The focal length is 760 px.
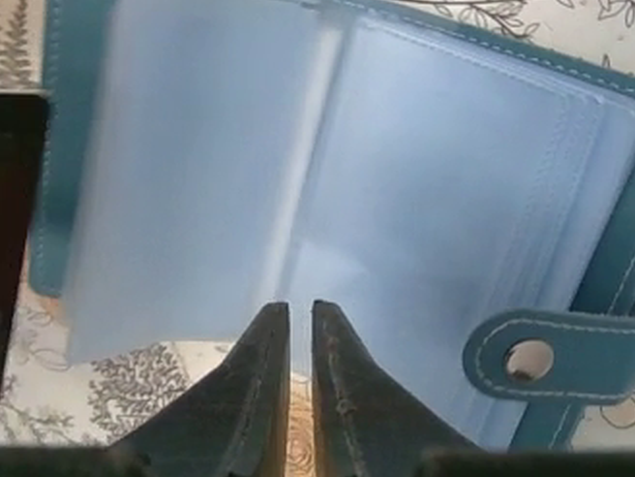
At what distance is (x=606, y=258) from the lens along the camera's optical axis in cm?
16.1

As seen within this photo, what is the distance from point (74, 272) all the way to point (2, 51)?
116 mm

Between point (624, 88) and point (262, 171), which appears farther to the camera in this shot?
point (262, 171)

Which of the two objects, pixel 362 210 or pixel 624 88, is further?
pixel 362 210

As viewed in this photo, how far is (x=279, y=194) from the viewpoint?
7.88 inches

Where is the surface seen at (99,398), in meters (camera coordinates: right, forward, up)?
(-0.080, 0.280, -0.059)

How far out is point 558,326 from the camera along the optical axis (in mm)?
147

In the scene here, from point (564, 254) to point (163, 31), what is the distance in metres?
0.10

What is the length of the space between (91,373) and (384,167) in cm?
15.3

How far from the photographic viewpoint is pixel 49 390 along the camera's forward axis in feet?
0.97

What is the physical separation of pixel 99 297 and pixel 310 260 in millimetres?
55

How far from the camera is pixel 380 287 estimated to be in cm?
19.2

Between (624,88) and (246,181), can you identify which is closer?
(624,88)

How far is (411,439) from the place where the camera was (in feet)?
0.27

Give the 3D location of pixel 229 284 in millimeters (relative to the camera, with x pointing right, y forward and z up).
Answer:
(-24, 208, -12)

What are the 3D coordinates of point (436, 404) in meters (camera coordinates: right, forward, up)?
(0.030, 0.191, -0.041)

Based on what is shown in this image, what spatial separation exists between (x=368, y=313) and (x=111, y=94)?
0.272 ft

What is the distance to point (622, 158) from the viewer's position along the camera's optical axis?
0.15 meters

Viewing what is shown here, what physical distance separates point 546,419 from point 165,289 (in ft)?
0.33

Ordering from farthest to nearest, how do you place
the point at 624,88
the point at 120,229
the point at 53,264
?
the point at 53,264 → the point at 120,229 → the point at 624,88

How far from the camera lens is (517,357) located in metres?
0.15

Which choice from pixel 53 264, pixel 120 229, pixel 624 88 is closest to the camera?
pixel 624 88

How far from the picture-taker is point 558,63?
0.17 meters
